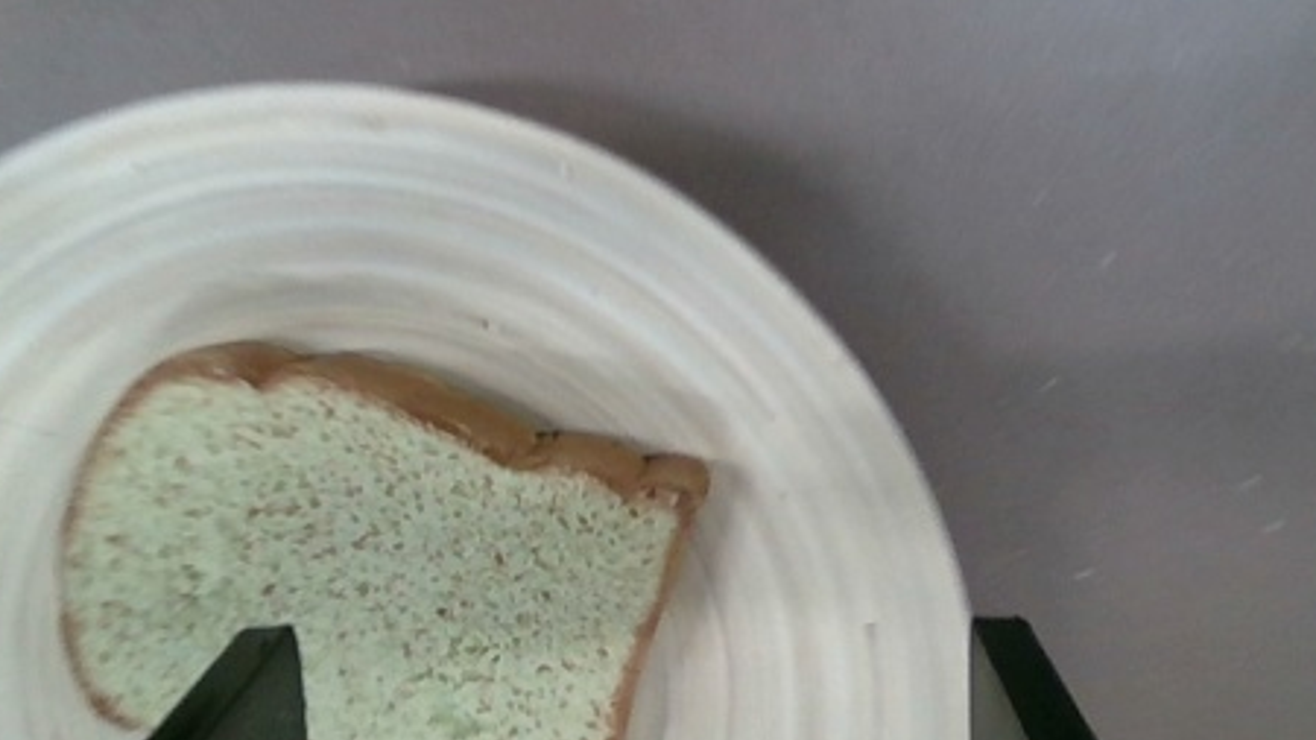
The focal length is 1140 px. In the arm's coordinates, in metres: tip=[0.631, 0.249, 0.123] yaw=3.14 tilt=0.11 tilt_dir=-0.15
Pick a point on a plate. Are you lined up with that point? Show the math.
Plate: pixel (791, 402)
Spot straight below the gripper: (704, 450)
Gap right in the picture ≈ 0.020 m
Gap up in the picture ≈ 0.013 m
Picture right, in the arm's axes = (cos(yaw), sin(yaw)) = (cos(3.14), sin(3.14)) = (-1.000, 0.002)
Picture up, in the arm's axes = (-sin(yaw), cos(yaw)) = (-0.002, -1.000)
Move = gap right × picture right + gap up × picture up = 0.020 × (-1.000, 0.002) + 0.013 × (-0.002, -1.000) = (-0.020, -0.013) m
Target = tip + move = (0.631, 0.249) + (-0.020, -0.013) = (0.611, 0.236) m
Length of the move = √((-0.020)² + (-0.013)²) = 0.024 m
Lined up (within 0.02 m)? 0.024 ≥ 0.02, so no
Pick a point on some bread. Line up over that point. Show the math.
Bread: pixel (387, 577)
Spot straight below the gripper: (704, 450)
Gap right in the picture ≈ -0.077 m
Gap up in the picture ≈ -0.033 m
Picture right, in the arm's axes = (cos(yaw), sin(yaw)) = (cos(3.14), sin(3.14)) = (-1.000, 0.002)
Picture up, in the arm's axes = (-sin(yaw), cos(yaw)) = (-0.002, -1.000)
Move = gap right × picture right + gap up × picture up = -0.077 × (-1.000, 0.002) + (-0.033) × (-0.002, -1.000) = (0.077, 0.033) m
Target = tip + move = (0.631, 0.249) + (0.077, 0.033) = (0.708, 0.282) m
Length of the move = √(0.077² + 0.033²) = 0.084 m
Lined up before the move (within 0.02 m)? 0.084 ≥ 0.02, so no
